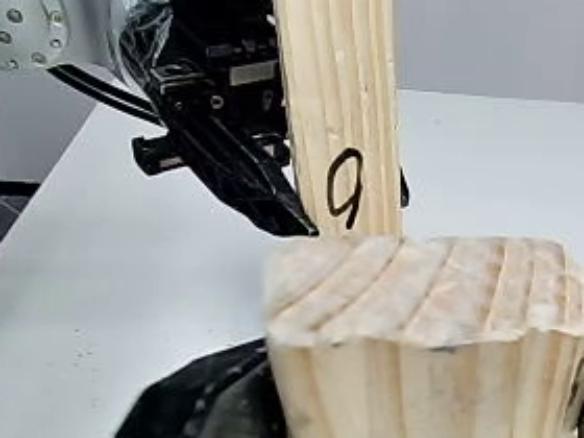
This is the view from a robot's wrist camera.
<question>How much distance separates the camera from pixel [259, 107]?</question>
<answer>30.0 cm</answer>
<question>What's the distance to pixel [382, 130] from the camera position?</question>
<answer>27.3 cm</answer>
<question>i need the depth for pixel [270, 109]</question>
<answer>30.1 cm</answer>
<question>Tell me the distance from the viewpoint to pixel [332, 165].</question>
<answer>26.8 cm</answer>
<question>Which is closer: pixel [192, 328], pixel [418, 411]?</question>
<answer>pixel [418, 411]</answer>
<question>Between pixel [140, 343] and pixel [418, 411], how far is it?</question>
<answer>35.4 cm</answer>
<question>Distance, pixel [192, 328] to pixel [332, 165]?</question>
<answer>20.0 cm</answer>
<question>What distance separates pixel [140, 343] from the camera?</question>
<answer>41.3 cm</answer>
